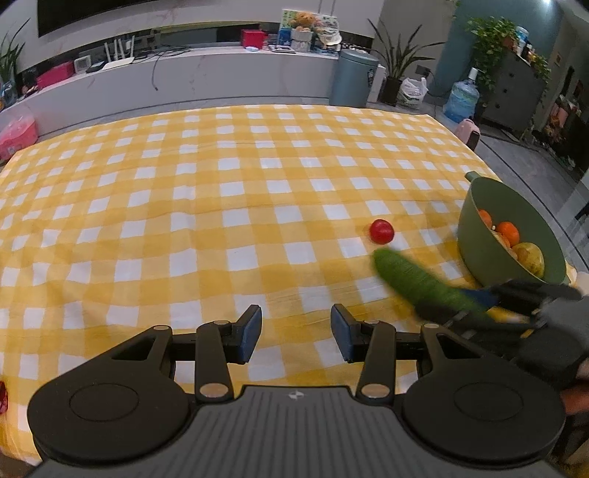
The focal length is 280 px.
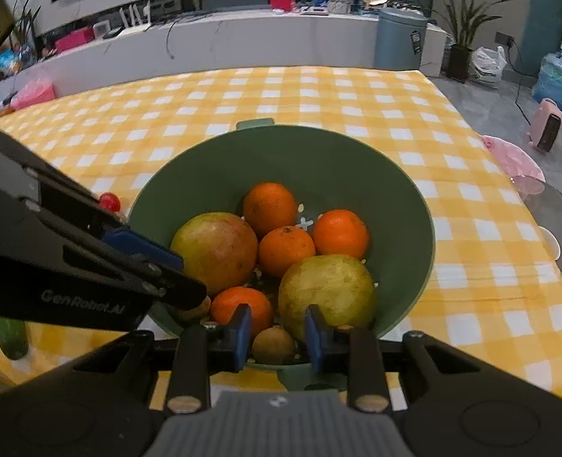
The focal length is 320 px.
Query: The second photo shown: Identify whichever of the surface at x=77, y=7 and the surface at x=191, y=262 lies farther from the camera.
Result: The surface at x=77, y=7
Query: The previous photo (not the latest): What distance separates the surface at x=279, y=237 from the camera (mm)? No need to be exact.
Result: ~310 mm
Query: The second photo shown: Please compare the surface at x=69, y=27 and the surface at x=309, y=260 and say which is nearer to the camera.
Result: The surface at x=309, y=260
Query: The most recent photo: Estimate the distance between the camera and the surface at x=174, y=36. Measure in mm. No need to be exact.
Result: ~1479 mm
